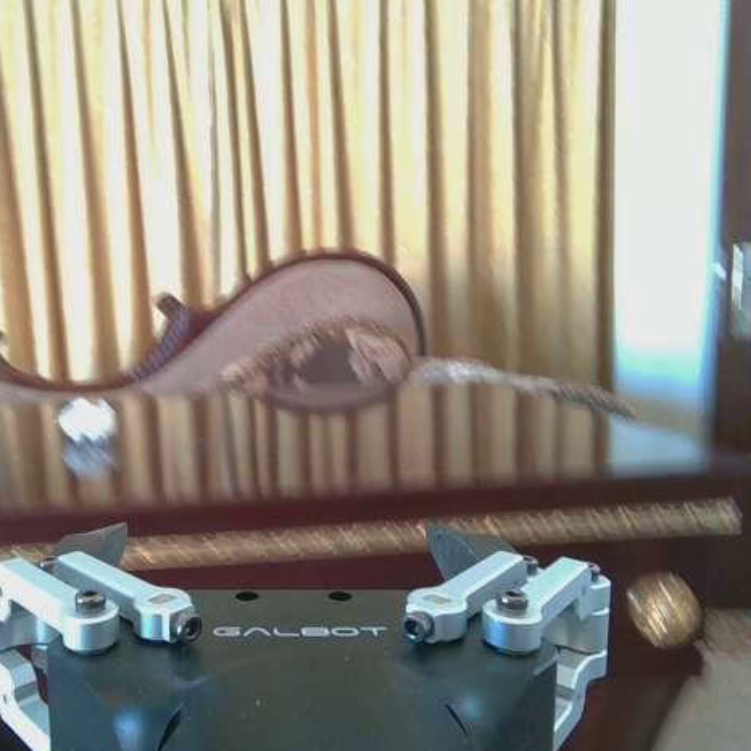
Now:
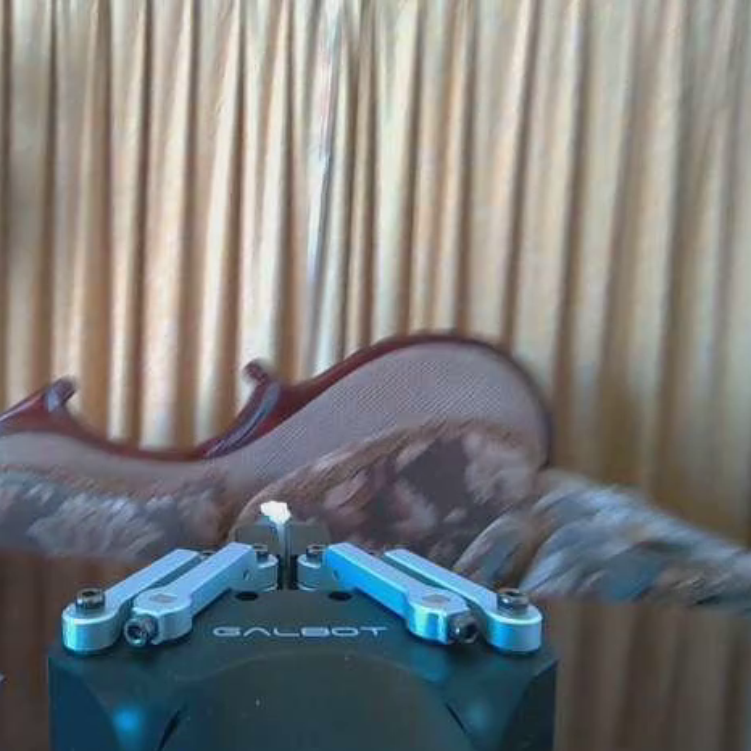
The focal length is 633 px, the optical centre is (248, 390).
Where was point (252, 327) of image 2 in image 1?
[159, 265]
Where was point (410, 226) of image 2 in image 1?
[292, 163]
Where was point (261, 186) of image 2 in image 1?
[153, 137]
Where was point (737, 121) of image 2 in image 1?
[558, 49]
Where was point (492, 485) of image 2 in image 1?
[373, 367]
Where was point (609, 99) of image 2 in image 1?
[453, 35]
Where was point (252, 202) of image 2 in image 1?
[146, 152]
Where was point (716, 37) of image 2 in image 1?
out of view
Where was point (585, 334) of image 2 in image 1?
[453, 246]
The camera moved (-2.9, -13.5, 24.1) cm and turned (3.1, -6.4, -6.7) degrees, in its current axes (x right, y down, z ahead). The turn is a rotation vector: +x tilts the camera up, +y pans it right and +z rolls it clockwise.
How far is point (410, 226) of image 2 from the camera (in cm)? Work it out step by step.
In image 1: (292, 163)
Lens distortion: small
Corrected for the turn = (292, 163) rotated by (-3.1, 6.4, 6.7) degrees = (387, 208)
Parallax in x = 387 - 410 = -23 px
Pixels from centre = 387 - 248 = 139 px
Depth = (focal length * move right - pixels from centre * move ahead) / parallax = (633 * (-2.9) - 139 * 24.1) / (-23) = (-1835.7 - 3349.9) / (-23) = -5185.6 / (-23) = 225.5 cm
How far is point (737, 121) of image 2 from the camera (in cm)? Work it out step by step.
In image 1: (558, 49)
Lens distortion: small
Corrected for the turn = (558, 49) rotated by (-3.1, 6.4, 6.7) degrees = (680, 115)
Parallax in x = 680 - 737 = -57 px
Pixels from centre = 680 - 248 = 432 px
Depth = (focal length * move right - pixels from centre * move ahead) / parallax = (633 * (-2.9) - 432 * 24.1) / (-57) = (-1835.7 - 10411.2) / (-57) = -12246.9 / (-57) = 214.9 cm
